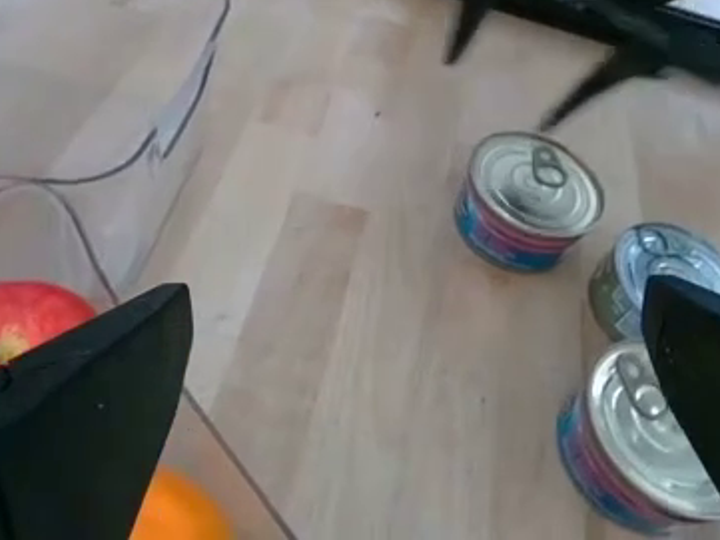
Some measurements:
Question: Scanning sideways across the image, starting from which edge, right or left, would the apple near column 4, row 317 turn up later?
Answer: right

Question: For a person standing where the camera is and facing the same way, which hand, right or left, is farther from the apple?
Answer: right

